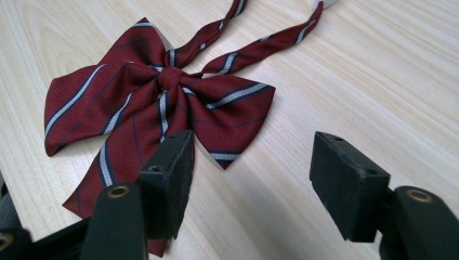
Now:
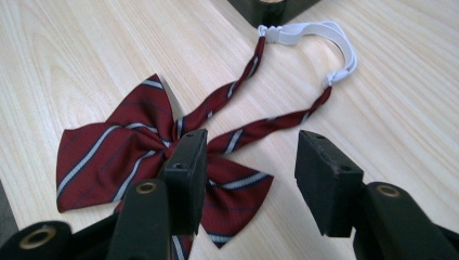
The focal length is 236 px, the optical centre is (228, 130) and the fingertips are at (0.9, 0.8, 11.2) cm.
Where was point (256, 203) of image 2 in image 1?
[259, 114]
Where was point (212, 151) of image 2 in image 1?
[208, 72]
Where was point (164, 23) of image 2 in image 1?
out of view
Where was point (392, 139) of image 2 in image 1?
[394, 47]
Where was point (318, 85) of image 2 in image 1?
[309, 12]
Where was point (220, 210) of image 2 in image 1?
[220, 126]
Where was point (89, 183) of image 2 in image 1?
[78, 118]
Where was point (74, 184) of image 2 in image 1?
[62, 121]
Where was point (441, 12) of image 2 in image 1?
out of view
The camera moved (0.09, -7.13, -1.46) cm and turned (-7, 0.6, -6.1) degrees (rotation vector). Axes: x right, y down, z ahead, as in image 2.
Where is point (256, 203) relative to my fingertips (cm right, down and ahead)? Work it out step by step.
Same point in image 1: (259, 114)
Lens distortion: small
Without the rotation = (259, 114) rotated by (7, -0.6, 6.1) degrees = (260, 88)
Shift in y = 88 − 203 = -115 px
Pixels from centre = 88 − 130 = -42 px
Depth = (focal length × move down − pixels from centre × move ahead) ÷ shift = (236 × (-7.13) − (-42) × (-1.46)) ÷ (-115) = (-1682.68 − 61.32) ÷ (-115) = -1744 ÷ (-115) = 15.2 cm
Right of the camera = (x − centre x) × depth ÷ focal length = (256 − 228) × 15.2 ÷ 236 = 1.8 cm
Down from the camera = (y − centre y) × depth ÷ focal length = (203 − 130) × 15.2 ÷ 236 = 4.7 cm
Offset = (right, down, depth) − fingertips = (1.8, 4.7, 15.2) − (0.9, 0.8, 11.2) = (0.9, 3.9, 4.0) cm
Between the fingers? no
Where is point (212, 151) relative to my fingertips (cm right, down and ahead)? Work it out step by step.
Same point in image 1: (208, 72)
Lens distortion: small
Without the rotation = (208, 72) rotated by (7, -0.6, 6.1) degrees = (213, 38)
Shift in y = 38 − 151 = -113 px
Pixels from centre = 38 − 130 = -92 px
Depth = (focal length × move down − pixels from centre × move ahead) ÷ shift = (236 × (-7.13) − (-92) × (-1.46)) ÷ (-113) = (-1682.68 − 134.32) ÷ (-113) = -1817 ÷ (-113) = 16.1 cm
Right of the camera = (x − centre x) × depth ÷ focal length = (212 − 228) × 16.1 ÷ 236 = -1.1 cm
Down from the camera = (y − centre y) × depth ÷ focal length = (151 − 130) × 16.1 ÷ 236 = 1.4 cm
Offset = (right, down, depth) − fingertips = (-1.1, 1.4, 16.1) − (0.9, 0.8, 11.2) = (-2.0, 0.6, 4.9) cm
Between the fingers? no
